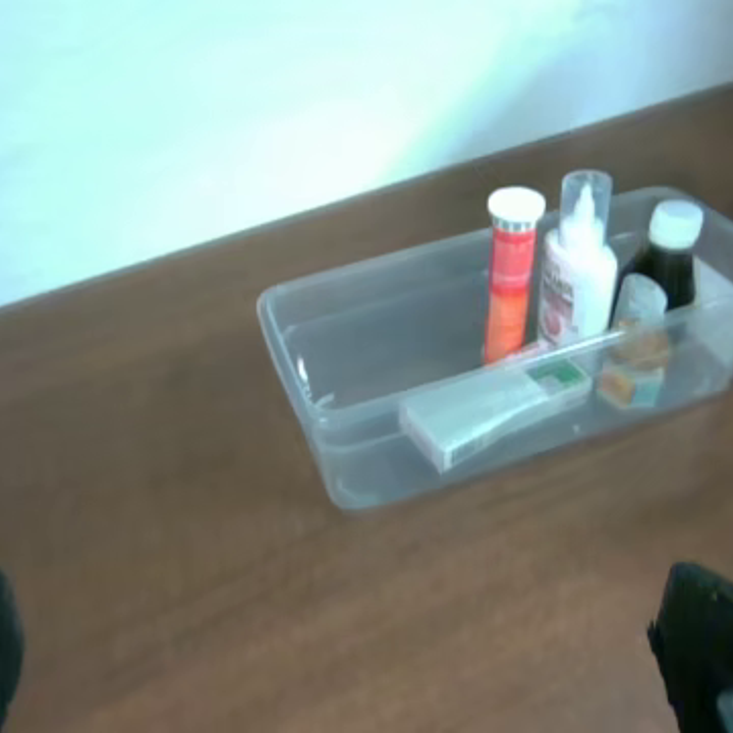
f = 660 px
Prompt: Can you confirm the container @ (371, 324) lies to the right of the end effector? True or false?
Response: true

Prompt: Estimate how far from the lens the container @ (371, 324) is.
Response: ~19.0 inches

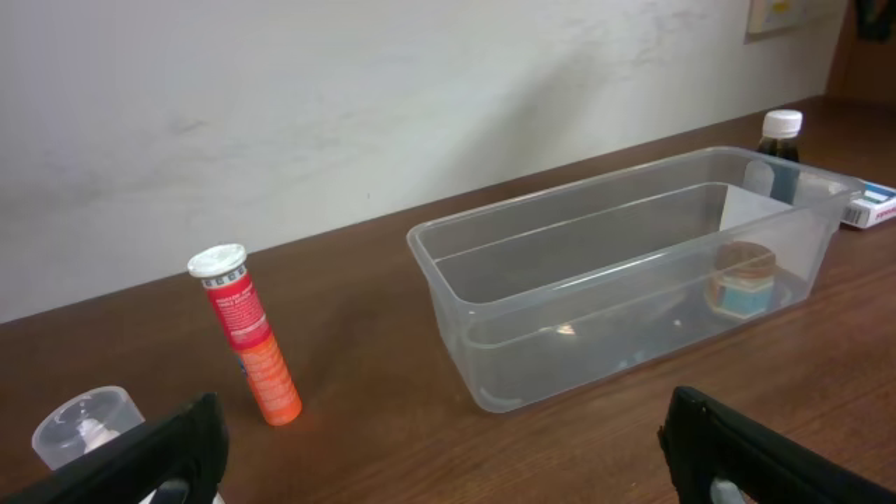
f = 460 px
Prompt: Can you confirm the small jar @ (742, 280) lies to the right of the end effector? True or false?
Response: true

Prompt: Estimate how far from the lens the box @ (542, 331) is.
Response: ~11.2 inches

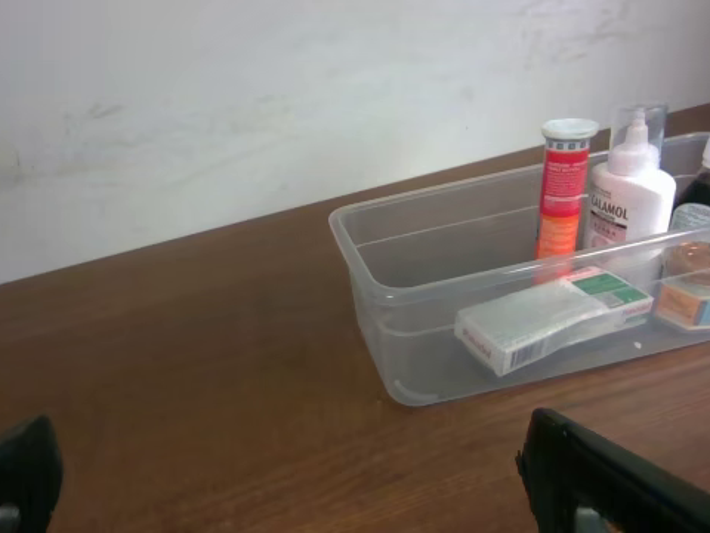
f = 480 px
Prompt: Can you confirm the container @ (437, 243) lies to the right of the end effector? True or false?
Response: true

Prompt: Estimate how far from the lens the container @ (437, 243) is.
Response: ~15.7 inches

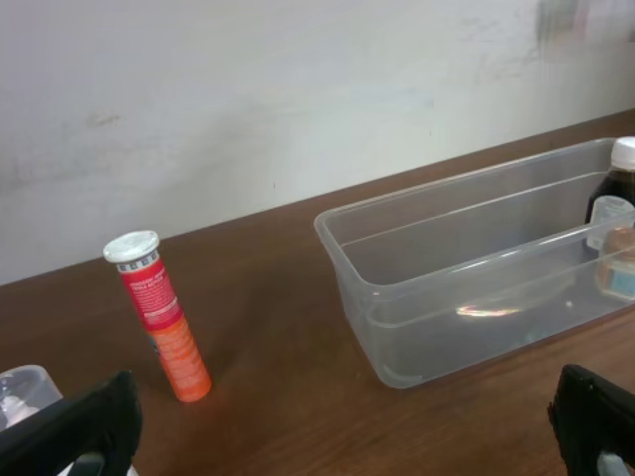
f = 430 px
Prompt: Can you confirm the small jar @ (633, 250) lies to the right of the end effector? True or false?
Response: true

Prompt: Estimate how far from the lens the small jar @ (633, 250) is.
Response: ~12.9 inches

